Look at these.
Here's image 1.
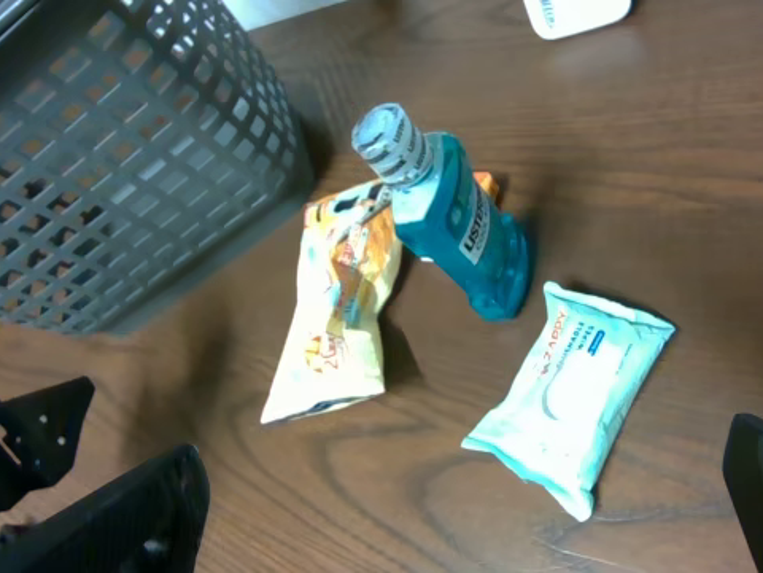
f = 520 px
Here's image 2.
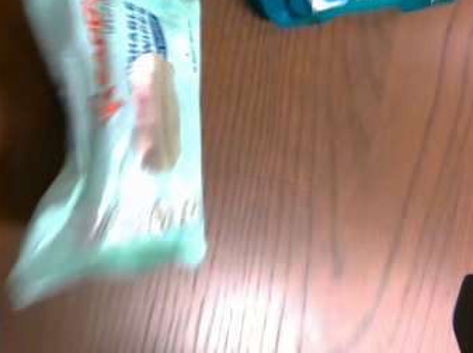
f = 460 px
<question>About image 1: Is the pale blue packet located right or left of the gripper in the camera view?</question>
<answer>right</answer>
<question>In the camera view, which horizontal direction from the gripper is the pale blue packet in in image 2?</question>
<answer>left</answer>
